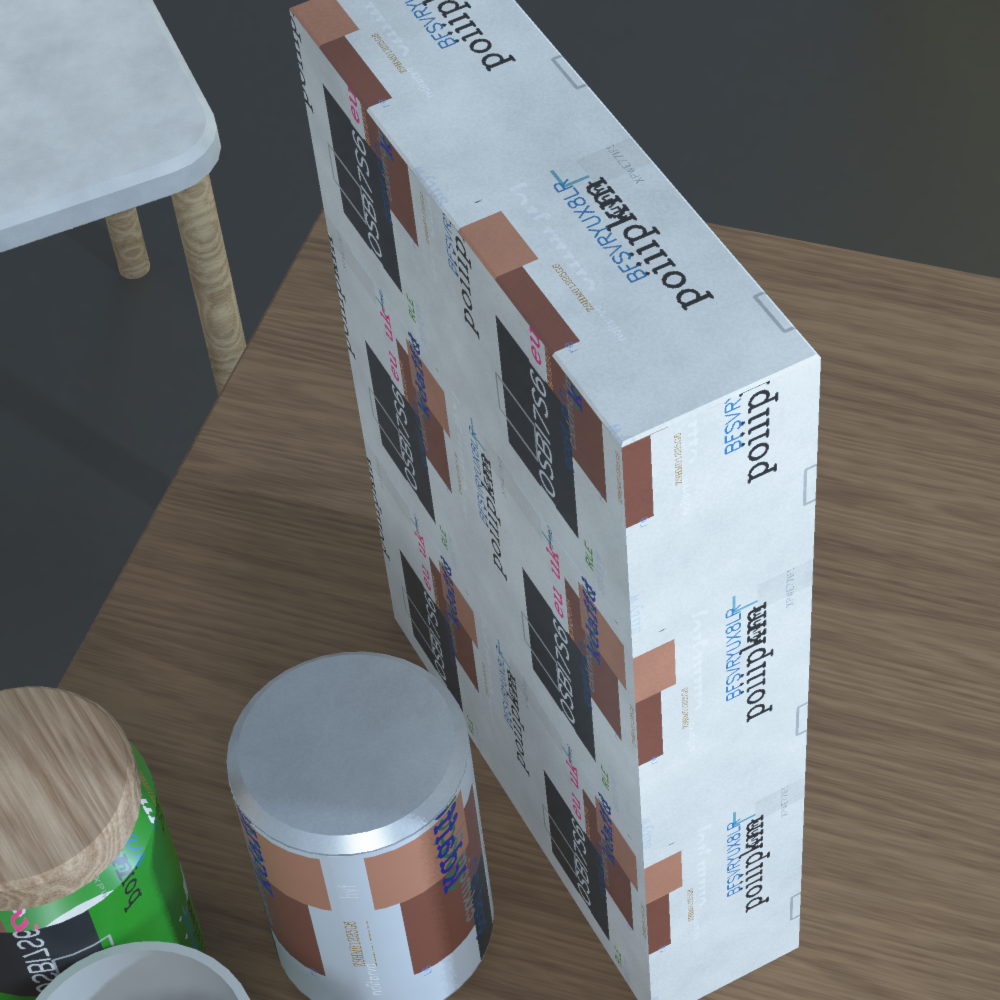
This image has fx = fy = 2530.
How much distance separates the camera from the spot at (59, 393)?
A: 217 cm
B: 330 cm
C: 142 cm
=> A
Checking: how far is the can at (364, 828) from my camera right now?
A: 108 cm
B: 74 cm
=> B
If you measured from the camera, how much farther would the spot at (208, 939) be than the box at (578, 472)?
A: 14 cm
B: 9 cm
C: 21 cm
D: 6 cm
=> C
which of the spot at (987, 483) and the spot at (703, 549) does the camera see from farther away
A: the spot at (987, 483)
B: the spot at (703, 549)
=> A
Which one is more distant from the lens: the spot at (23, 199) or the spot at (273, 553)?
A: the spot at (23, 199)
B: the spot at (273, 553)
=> A
